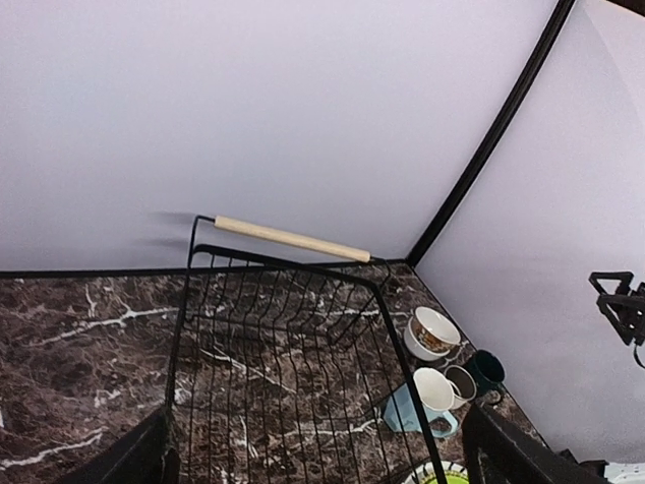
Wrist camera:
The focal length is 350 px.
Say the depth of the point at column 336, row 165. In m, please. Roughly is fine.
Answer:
0.68 m
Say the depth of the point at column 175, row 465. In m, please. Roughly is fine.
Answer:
0.08 m
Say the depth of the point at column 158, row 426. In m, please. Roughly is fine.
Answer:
0.08 m
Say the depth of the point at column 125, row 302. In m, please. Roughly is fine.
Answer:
0.52 m
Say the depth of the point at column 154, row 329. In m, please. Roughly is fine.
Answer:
0.50 m
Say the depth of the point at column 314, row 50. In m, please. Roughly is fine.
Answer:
0.49 m
